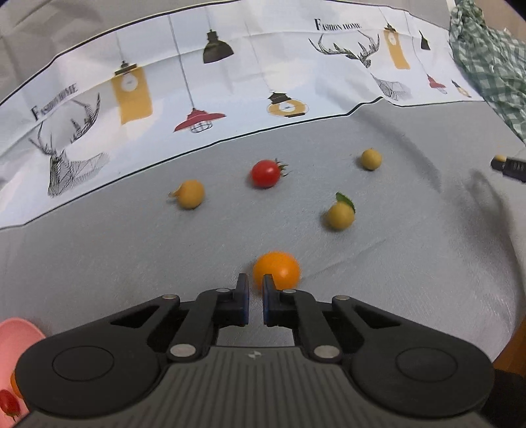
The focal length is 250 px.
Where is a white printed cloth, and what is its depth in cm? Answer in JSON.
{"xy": [229, 82], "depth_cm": 38.4}
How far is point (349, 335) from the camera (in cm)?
7.2
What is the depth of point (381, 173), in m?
0.28
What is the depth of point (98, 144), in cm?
33.0
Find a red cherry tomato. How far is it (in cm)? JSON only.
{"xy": [265, 173], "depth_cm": 25.9}
